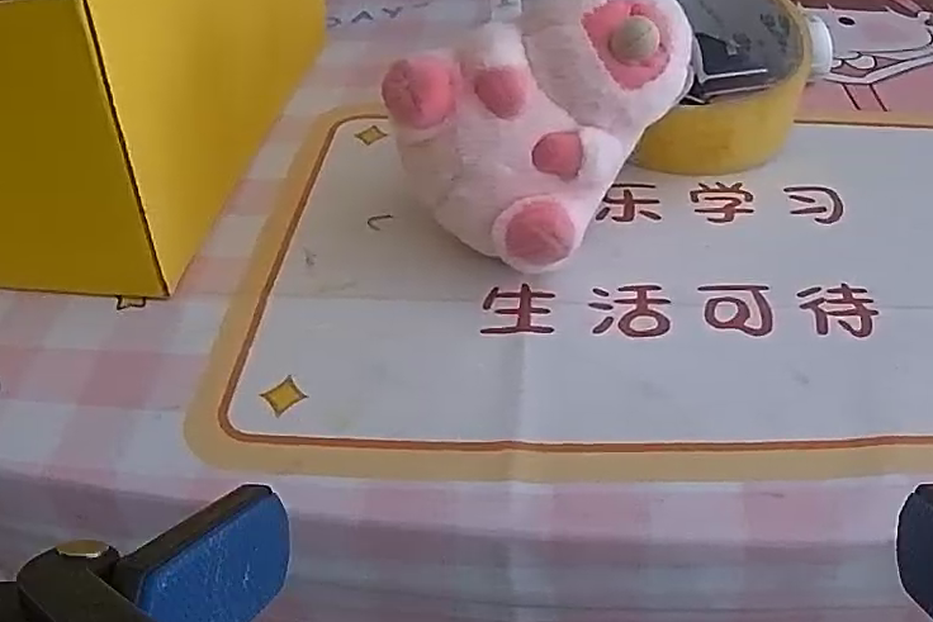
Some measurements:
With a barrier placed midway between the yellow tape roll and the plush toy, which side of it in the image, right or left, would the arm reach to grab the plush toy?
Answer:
Left
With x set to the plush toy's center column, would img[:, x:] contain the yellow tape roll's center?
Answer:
Yes
